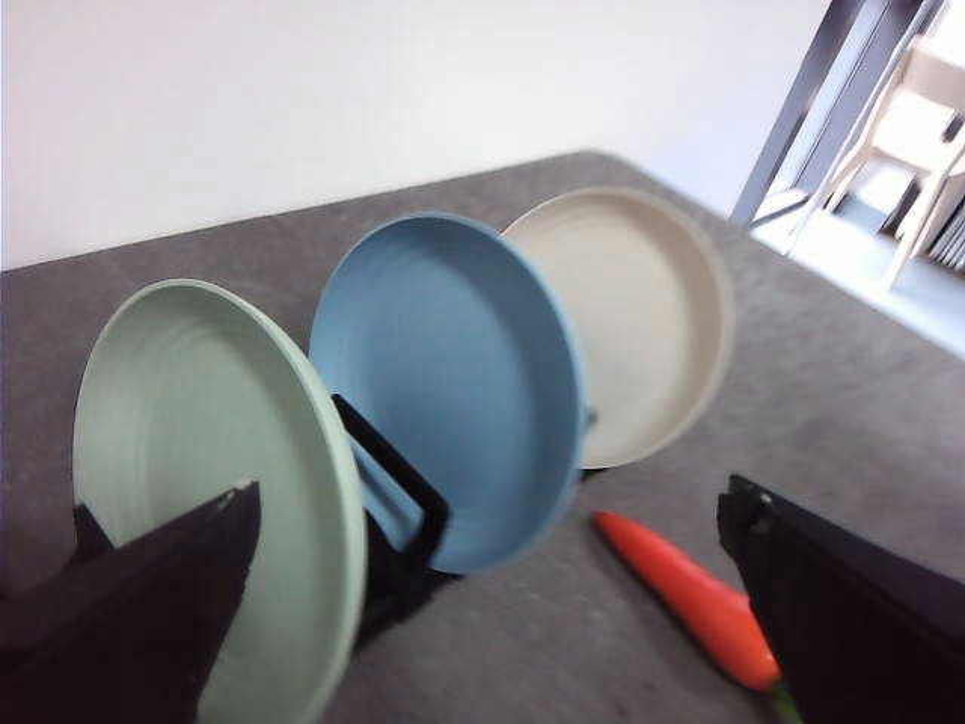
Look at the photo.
lateral and vertical end effector move to the carrot - right: 0.136 metres, down: 0.218 metres
lens-to-carrot distance - 0.421 metres
remaining fingertip advance to the green plate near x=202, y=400 - 0.184 metres
sideways alignment to the green plate - left: 0.138 metres
